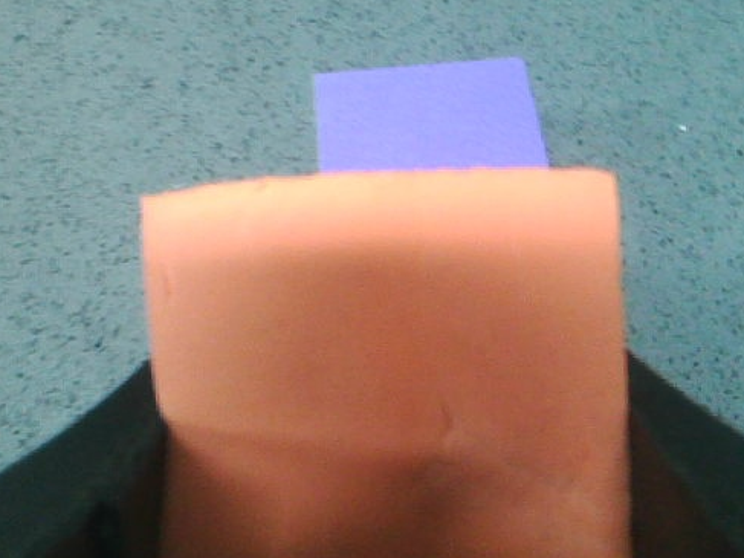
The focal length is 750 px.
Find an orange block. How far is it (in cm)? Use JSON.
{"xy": [390, 361], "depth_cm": 8.5}
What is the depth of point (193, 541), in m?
0.087
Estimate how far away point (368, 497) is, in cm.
8.5
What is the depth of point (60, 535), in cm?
6.5
